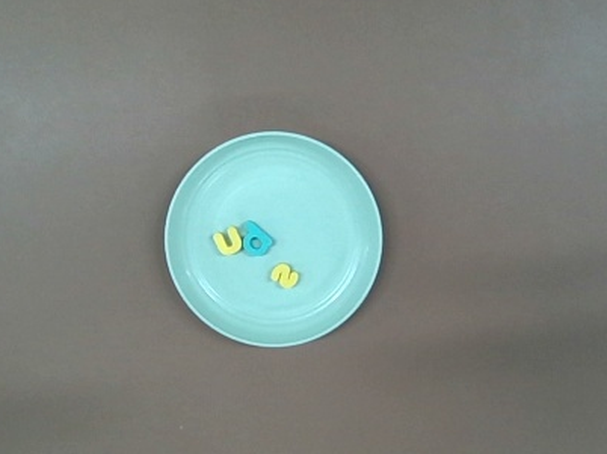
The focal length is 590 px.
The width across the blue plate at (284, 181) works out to 19.8 cm.
